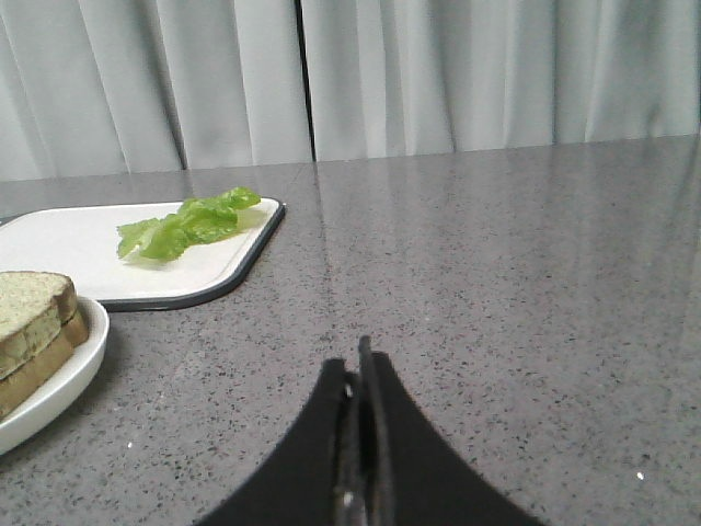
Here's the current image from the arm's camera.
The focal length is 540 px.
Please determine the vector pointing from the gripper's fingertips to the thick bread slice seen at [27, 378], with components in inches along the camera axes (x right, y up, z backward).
[-7.0, -1.5, -7.1]
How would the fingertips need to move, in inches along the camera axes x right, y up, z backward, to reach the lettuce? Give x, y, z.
[-5.3, 2.3, -15.0]
